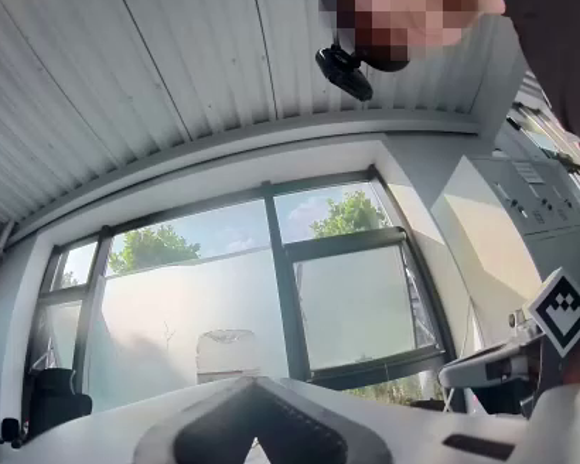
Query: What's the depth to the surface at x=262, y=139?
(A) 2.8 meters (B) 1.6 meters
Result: B
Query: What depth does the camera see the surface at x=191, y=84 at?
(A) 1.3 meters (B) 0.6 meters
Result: A
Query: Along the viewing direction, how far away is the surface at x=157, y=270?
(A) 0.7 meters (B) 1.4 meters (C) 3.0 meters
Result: B
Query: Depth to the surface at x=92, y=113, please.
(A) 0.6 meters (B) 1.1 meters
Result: B
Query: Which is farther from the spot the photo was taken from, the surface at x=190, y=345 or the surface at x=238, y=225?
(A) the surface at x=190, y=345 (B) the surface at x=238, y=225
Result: B
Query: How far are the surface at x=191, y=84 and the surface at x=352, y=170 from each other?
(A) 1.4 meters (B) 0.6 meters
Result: A
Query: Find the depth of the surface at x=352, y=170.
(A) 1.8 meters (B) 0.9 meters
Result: A
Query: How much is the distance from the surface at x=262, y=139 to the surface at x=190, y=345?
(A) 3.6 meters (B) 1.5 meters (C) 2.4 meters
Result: B
